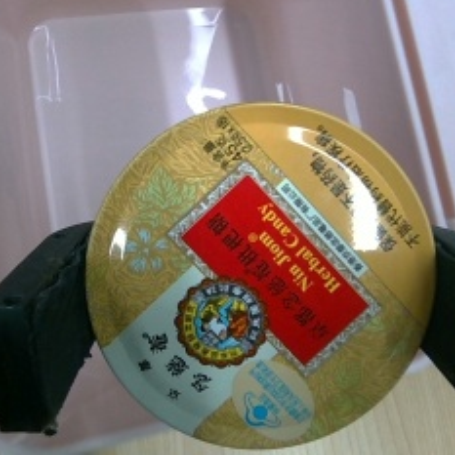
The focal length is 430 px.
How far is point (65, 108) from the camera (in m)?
0.255
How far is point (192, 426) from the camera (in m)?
0.081
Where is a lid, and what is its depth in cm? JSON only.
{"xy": [260, 254], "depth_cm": 7.9}
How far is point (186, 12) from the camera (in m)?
0.276
